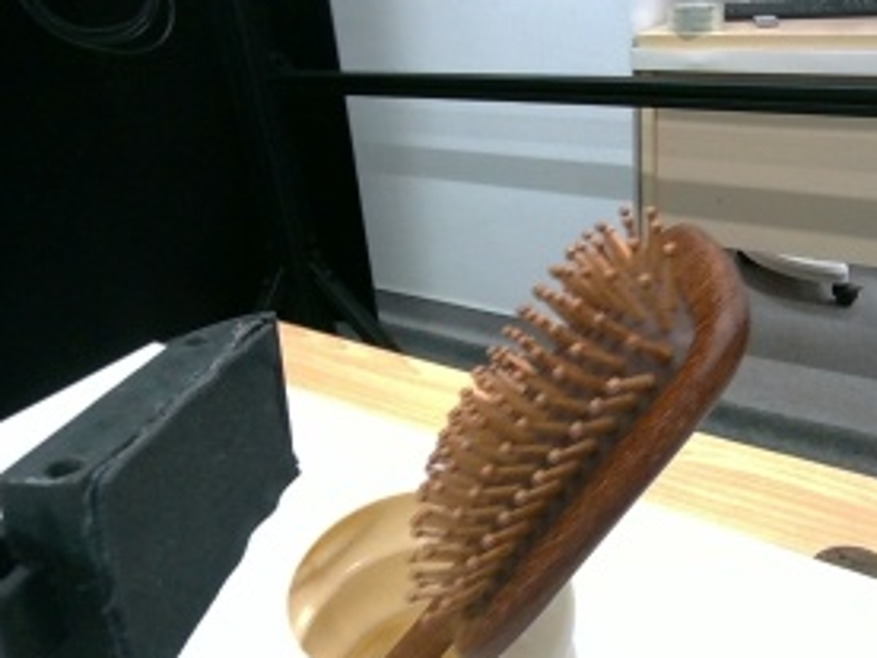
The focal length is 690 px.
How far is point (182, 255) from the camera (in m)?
1.447
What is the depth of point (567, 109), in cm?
141.0
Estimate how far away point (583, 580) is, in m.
0.333
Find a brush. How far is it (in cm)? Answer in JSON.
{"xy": [586, 402], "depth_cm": 15.9}
